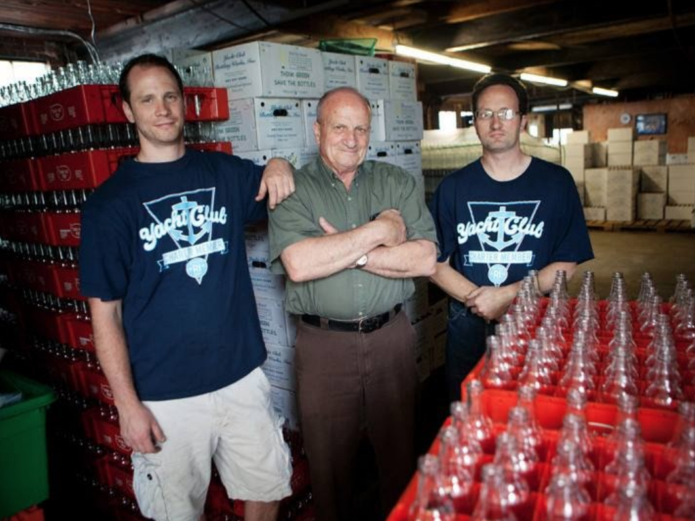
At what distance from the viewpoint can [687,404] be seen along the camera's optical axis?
1109mm

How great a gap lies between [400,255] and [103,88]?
156cm

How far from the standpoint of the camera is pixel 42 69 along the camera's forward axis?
5.38 meters

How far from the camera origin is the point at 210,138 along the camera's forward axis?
124 inches

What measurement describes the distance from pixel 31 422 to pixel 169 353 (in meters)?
0.92

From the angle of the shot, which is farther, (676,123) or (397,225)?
(676,123)

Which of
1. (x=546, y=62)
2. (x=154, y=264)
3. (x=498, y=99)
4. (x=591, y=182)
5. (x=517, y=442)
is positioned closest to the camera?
(x=517, y=442)

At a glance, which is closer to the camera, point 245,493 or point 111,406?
point 245,493

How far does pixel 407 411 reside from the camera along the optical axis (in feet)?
8.26

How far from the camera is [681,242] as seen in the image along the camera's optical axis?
32.6ft

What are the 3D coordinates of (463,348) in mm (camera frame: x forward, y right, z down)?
(2666, 577, 439)

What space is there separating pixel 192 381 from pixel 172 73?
1238mm

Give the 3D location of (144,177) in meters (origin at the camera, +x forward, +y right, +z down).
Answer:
(2.08, -0.79, -0.33)

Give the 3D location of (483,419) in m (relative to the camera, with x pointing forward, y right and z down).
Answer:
(1.28, 0.33, 0.38)

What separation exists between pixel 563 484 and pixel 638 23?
7.25 m

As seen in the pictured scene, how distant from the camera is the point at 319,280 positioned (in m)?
2.28

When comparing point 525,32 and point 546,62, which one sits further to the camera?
point 546,62

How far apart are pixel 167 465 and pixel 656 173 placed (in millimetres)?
12070

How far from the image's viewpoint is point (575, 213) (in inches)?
99.2

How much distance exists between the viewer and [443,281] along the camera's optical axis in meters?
2.59

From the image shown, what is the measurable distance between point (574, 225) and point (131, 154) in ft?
7.04

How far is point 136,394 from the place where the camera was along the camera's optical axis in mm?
2073

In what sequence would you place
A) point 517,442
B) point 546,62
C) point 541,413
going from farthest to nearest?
point 546,62
point 541,413
point 517,442
